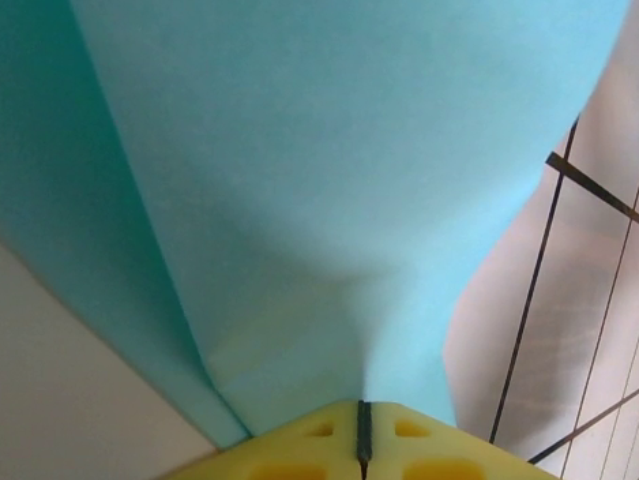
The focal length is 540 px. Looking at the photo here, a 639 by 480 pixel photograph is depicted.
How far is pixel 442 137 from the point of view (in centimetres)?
9.6

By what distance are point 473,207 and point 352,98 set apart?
0.154 feet

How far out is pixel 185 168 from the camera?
0.061m

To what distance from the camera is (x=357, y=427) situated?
0.080 metres

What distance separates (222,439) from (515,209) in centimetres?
9.0

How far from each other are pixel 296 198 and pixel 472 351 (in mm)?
77

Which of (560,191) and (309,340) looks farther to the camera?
(560,191)

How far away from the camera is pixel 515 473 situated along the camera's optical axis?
2.60 inches

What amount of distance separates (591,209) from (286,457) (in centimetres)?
14.8

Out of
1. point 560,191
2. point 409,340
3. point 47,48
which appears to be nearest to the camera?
point 47,48

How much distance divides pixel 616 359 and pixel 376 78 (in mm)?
249

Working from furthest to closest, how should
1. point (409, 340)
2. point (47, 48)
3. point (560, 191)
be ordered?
point (560, 191) → point (409, 340) → point (47, 48)

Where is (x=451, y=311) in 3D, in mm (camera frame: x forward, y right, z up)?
(118, 29, -16)

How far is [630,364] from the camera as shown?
0.982 feet

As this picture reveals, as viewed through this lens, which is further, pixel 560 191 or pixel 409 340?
pixel 560 191

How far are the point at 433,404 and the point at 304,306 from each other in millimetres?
55

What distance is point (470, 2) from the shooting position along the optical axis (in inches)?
3.60

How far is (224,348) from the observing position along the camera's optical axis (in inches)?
2.85

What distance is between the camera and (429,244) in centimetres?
10.2

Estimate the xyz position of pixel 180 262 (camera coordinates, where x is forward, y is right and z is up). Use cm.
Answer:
(6.4, -1.6, -0.3)

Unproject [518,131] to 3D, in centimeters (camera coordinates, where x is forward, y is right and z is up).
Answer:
(11.9, 4.5, 2.5)

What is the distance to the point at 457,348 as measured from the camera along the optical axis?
0.409 ft

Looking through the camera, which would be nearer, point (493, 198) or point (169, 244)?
point (169, 244)
